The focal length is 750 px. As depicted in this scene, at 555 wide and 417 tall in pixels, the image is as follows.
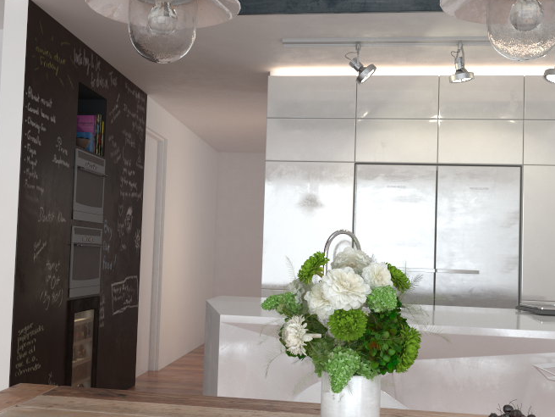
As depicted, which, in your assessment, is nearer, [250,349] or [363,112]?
[250,349]

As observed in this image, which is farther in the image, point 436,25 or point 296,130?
point 296,130

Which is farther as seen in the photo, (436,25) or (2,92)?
(436,25)

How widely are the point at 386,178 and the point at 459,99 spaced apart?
2.42 feet

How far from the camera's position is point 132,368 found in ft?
20.5

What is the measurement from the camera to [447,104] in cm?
531

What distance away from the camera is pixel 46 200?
4.34m

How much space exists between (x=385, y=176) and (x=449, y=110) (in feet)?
2.07

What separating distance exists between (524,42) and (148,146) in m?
5.56

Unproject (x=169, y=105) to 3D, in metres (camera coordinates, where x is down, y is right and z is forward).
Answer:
(-0.96, -1.01, 6.96)

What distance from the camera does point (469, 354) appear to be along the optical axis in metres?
3.39

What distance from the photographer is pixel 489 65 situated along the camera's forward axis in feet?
17.4

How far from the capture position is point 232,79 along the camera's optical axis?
5852 mm

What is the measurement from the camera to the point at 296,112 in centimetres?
540

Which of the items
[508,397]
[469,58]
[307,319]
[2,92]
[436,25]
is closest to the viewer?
[307,319]

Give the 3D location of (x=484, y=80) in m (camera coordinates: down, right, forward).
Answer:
(-0.88, 1.42, 5.30)

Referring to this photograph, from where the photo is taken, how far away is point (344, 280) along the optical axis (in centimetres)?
161

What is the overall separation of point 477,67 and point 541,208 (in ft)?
3.49

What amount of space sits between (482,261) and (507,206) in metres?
0.41

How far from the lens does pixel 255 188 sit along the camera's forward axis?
33.0ft

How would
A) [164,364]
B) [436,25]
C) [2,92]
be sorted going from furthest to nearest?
[164,364] → [436,25] → [2,92]

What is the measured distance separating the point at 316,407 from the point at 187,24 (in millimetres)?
1099

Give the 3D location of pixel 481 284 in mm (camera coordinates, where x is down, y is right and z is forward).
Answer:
(517, 1388, 5220)
